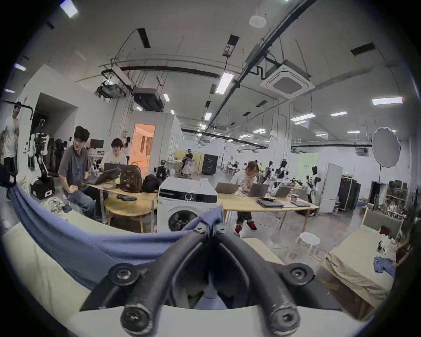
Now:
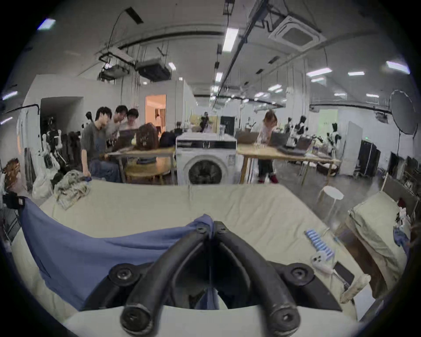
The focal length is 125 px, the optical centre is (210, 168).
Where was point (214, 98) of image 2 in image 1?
[200, 135]
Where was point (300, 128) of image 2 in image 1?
[281, 173]
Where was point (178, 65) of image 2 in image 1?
[172, 98]
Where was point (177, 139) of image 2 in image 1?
[160, 188]
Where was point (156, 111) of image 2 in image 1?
[143, 138]
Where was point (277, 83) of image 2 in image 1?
[262, 126]
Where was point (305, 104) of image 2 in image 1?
[287, 146]
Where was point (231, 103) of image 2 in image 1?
[216, 141]
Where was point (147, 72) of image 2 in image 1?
[142, 100]
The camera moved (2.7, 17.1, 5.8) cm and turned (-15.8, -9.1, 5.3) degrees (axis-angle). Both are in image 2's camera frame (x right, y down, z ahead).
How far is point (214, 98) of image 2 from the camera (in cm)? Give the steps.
In image 1: (200, 135)
Lens distortion: too large to triangulate
Depth ≈ 687.9 cm
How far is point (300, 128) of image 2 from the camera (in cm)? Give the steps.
In image 1: (281, 173)
Lens distortion: too large to triangulate
Depth ≈ 298.7 cm
